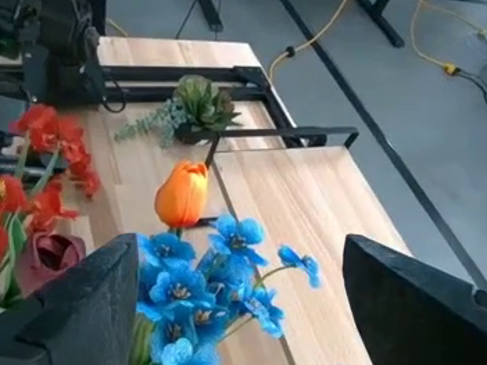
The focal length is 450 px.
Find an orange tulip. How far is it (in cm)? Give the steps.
Position in the image: (179, 201)
Opposite edges: (181, 161), (181, 226)
Size in pixels = 226 - 161 = 65 px
Real size ≈ 4.2 cm
Distance from the camera = focal length × real size / size in pixels = 450 × 4.2 / 65 = 29.1 cm
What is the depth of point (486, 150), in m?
2.581
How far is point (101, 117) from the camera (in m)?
0.735
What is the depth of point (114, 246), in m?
0.098
